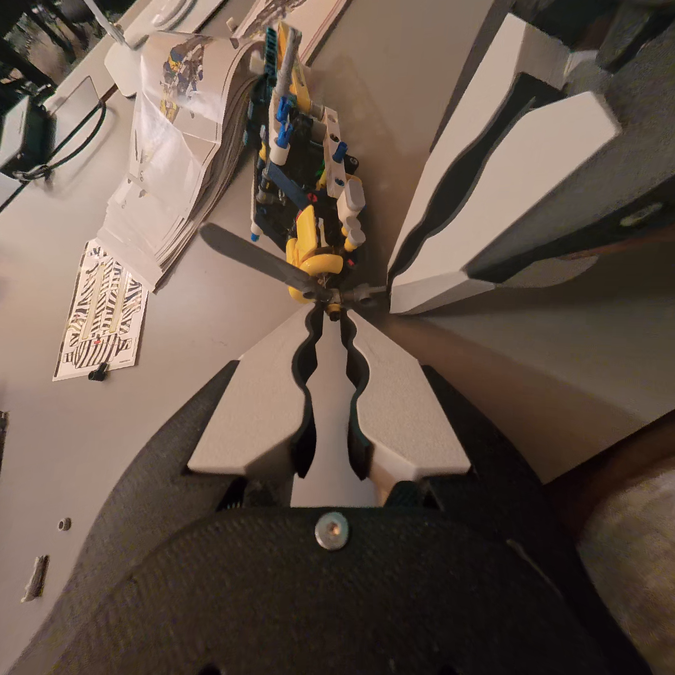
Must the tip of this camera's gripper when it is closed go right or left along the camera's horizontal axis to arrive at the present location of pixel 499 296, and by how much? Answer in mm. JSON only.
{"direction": "right", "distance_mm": 79}

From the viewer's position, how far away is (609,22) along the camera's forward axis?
2.63 inches

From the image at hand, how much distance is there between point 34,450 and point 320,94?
1.214 ft

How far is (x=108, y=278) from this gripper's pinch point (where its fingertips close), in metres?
0.241

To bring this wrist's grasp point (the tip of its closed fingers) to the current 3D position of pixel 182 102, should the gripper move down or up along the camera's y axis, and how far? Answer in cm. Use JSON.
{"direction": "up", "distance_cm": 17.7}

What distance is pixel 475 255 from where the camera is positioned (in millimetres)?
82

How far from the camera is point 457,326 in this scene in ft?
0.462

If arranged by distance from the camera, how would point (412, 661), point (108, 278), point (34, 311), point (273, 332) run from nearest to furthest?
point (412, 661), point (273, 332), point (108, 278), point (34, 311)

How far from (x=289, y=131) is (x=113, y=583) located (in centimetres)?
14.8

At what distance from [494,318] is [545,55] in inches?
3.61

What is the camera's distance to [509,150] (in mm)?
73

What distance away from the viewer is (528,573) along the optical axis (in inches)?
1.78

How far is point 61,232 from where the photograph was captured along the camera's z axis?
319 mm

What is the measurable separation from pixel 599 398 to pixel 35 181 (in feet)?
2.068

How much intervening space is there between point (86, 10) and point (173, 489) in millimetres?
2484

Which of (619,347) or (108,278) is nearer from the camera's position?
(619,347)

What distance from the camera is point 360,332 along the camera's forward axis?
113 mm

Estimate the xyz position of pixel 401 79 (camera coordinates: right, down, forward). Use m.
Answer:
(0.044, -0.179, 0.197)

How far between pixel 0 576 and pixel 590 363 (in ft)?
1.313

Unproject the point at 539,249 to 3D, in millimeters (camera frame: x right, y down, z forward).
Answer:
(48, -21, 67)

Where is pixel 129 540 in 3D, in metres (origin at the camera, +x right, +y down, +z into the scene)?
(-0.038, 0.037, 0.052)

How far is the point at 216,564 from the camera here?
0.046m

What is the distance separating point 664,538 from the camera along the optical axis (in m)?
0.086

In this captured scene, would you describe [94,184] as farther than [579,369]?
Yes

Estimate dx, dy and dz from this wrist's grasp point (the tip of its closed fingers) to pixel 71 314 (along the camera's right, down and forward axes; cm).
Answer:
(-25.1, -0.7, 11.5)

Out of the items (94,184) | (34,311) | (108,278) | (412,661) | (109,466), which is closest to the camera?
(412,661)
